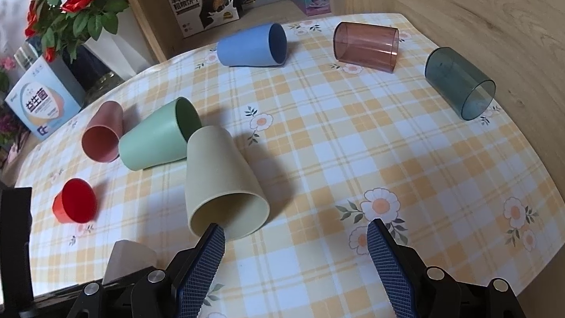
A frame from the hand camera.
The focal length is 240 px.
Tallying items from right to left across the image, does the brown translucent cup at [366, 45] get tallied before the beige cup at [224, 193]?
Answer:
yes
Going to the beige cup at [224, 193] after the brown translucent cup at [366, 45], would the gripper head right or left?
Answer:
left
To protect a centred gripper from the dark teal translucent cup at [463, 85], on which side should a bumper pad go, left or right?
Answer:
right
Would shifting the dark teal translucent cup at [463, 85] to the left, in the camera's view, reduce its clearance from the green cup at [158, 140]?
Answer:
yes
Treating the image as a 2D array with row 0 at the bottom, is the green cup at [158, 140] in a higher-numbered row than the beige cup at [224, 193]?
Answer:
yes
